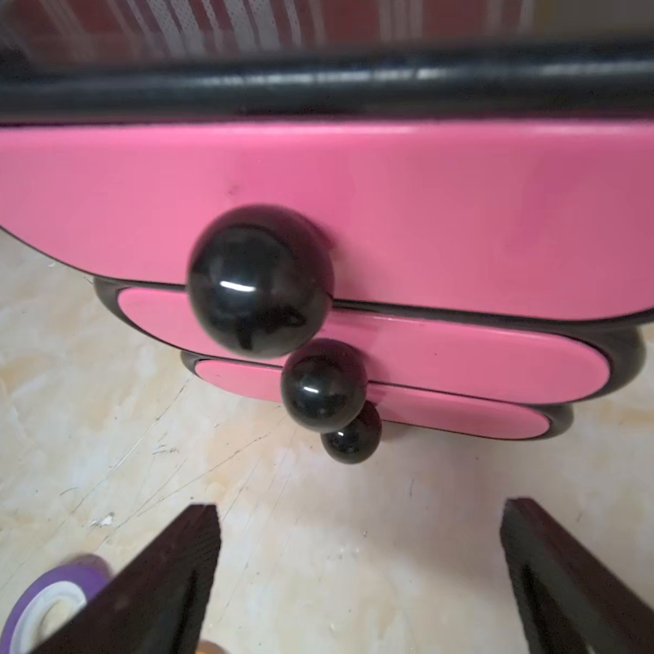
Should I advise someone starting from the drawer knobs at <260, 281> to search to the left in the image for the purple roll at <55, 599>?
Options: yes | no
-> yes
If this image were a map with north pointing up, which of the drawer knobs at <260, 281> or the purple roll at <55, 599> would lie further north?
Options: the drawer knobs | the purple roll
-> the drawer knobs
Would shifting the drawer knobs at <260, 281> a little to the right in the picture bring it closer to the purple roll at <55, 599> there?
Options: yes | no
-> no
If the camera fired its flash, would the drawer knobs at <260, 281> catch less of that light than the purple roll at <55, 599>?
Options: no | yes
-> no
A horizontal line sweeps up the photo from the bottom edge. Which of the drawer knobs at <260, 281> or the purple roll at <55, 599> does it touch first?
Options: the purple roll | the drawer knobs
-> the purple roll
